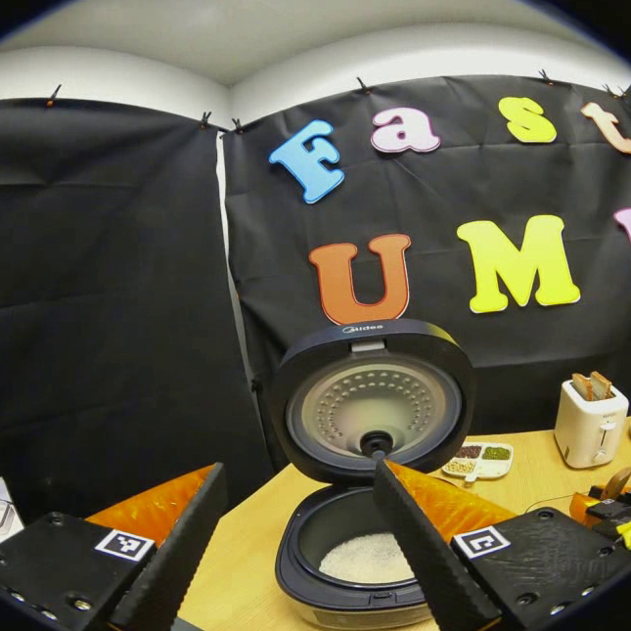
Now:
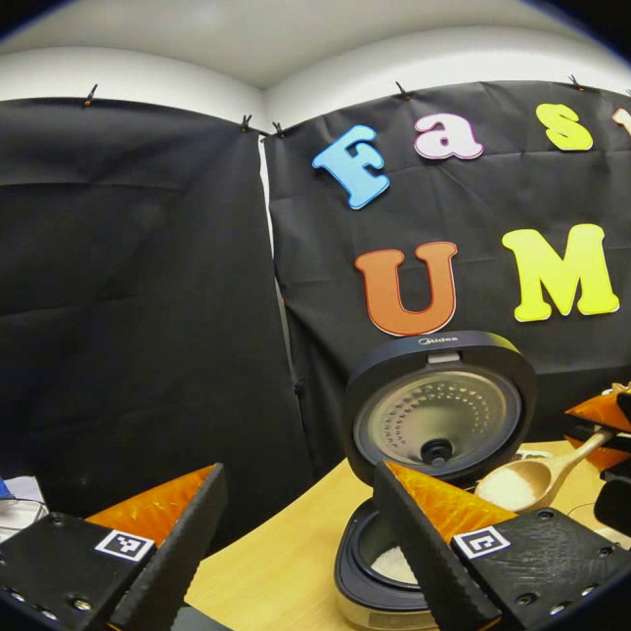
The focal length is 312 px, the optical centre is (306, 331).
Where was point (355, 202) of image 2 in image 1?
[310, 197]
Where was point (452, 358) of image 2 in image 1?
[377, 346]
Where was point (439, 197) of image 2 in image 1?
[394, 190]
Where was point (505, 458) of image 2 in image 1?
[450, 451]
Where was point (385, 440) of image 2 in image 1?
[321, 432]
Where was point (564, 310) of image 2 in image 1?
[522, 301]
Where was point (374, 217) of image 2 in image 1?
[328, 211]
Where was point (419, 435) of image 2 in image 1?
[356, 427]
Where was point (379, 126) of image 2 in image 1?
[336, 121]
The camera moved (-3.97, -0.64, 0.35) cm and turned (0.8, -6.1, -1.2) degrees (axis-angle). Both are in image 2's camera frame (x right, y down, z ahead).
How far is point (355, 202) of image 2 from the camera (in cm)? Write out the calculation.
Same point in image 1: (310, 197)
Lens distortion: too large to triangulate
Depth by eye: about 92.3 cm
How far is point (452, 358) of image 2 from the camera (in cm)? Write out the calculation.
Same point in image 1: (377, 346)
Lens distortion: too large to triangulate
Depth by eye: about 25.0 cm
